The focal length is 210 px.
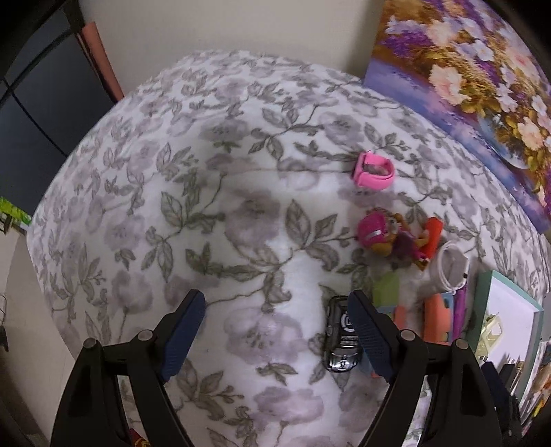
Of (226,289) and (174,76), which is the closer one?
(226,289)

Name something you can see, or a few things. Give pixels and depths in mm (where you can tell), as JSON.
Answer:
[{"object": "pink ring-shaped toy", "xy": [374, 170]}, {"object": "floral cloth", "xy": [207, 206], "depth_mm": 222}, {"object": "black toy car", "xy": [341, 335], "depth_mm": 153}]

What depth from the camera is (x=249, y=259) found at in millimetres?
202

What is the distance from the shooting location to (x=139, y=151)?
26.3 cm

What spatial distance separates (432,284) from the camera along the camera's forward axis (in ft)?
0.609

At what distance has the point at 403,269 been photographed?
19.3cm

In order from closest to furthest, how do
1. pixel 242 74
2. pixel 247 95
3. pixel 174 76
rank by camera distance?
1. pixel 247 95
2. pixel 242 74
3. pixel 174 76

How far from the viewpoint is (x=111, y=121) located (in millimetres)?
309

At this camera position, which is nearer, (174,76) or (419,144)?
(419,144)

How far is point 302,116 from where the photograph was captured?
0.270 meters

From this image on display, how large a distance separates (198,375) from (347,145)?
1.046 ft

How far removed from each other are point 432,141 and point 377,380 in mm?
360

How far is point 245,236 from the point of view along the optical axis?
0.690 feet

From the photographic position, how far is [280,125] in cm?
26.3

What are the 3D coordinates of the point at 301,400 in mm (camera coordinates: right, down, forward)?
(26, 155, 154)

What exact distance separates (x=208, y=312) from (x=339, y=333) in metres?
0.120

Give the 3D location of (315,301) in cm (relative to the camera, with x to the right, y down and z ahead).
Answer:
(3.8, 6.0, 18.8)

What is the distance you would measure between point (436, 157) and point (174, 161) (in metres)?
0.391
